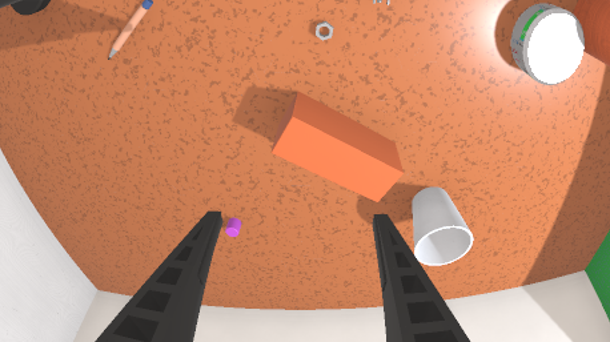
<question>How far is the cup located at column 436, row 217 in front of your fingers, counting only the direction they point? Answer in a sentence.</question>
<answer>The approach-axis offset between the TCP and the cup located at column 436, row 217 is 17.0 centimetres.</answer>
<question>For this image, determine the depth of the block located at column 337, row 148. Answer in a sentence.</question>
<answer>In this image, the depth of the block located at column 337, row 148 is roughly 31.5 centimetres.</answer>
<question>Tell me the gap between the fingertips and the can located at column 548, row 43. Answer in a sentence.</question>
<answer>Distance from the claw tips to the can located at column 548, row 43 is estimated at 30.6 centimetres.</answer>
